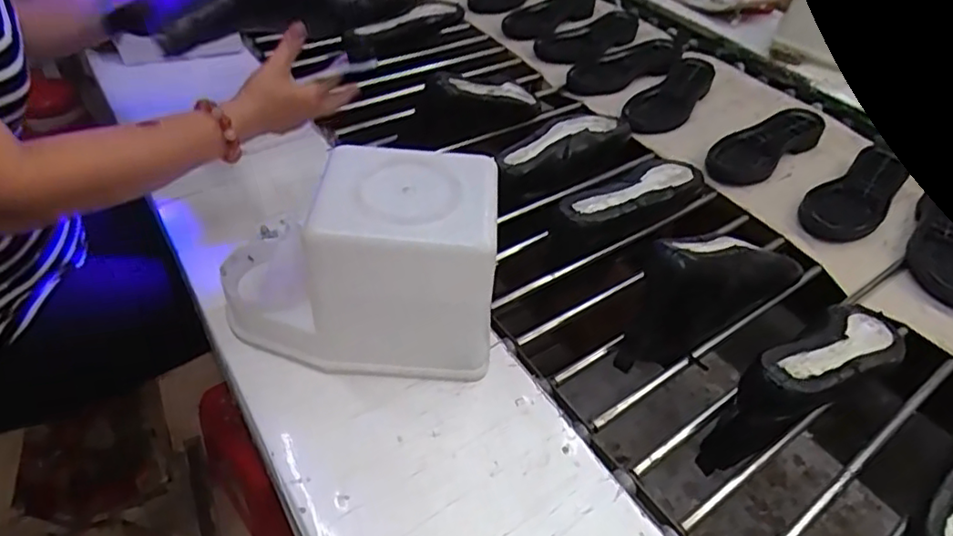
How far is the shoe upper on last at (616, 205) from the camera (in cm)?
77.9
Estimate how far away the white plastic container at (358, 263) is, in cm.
53.8
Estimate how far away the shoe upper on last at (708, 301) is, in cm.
65.8
